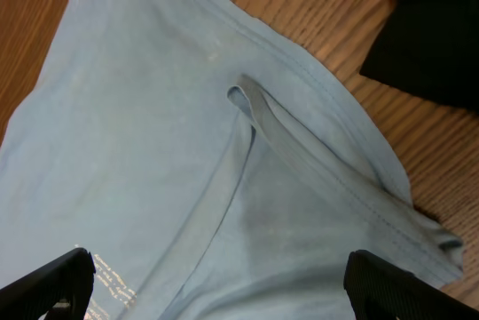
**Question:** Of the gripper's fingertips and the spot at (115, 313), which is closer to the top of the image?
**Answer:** the gripper's fingertips

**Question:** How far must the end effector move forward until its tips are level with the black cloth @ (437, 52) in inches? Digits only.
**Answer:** 3.7

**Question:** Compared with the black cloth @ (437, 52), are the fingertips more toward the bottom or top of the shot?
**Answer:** bottom

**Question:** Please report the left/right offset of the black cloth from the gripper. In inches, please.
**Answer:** right by 4.7

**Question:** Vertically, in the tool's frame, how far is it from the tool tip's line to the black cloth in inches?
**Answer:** up by 2.3

